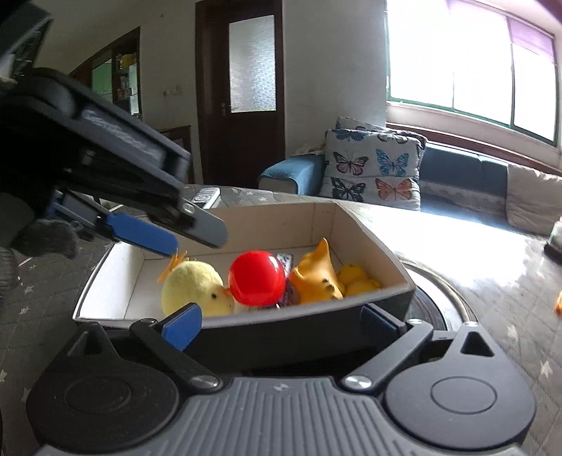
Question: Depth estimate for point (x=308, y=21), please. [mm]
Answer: Around 1442 mm.

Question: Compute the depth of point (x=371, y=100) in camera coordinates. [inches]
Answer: It's roughly 63 in from the lens.

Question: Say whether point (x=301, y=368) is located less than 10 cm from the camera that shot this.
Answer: No

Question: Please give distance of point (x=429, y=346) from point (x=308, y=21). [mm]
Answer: About 2198 mm apart.

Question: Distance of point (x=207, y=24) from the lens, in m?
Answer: Depth: 1.74 m.

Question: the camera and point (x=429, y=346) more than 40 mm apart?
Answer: Yes

